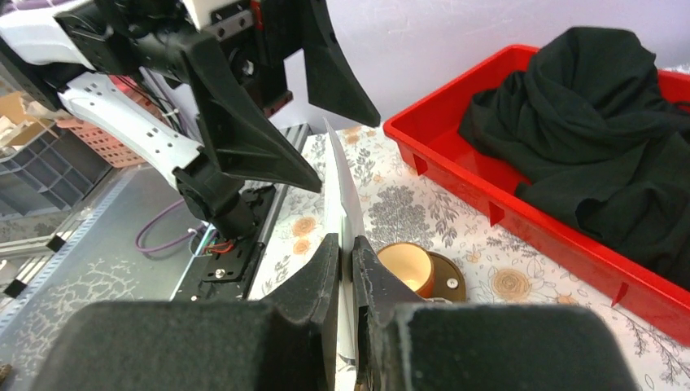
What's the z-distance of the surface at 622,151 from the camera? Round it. 15in
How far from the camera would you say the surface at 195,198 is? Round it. 19in
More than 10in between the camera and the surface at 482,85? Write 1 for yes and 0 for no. 1
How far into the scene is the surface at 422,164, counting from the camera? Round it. 21in
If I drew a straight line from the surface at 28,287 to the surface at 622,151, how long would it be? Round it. 39in
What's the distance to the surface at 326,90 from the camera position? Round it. 12in
